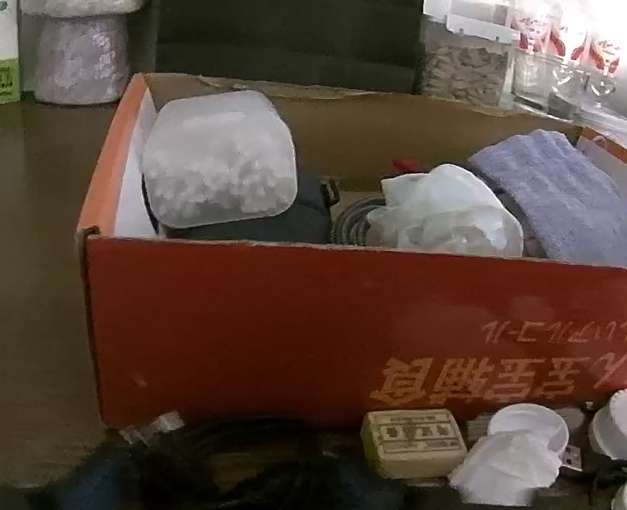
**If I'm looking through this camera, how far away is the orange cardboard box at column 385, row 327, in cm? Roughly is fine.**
Estimated at 17 cm.

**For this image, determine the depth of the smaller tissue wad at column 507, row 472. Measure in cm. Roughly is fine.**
15 cm or so.

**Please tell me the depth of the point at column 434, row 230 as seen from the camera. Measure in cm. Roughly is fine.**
It's about 22 cm away.

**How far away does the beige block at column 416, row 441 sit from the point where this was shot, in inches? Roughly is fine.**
Roughly 7 in from the viewpoint.

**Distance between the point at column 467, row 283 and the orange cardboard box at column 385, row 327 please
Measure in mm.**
It comes to 27 mm.

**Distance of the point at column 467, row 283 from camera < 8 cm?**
No.

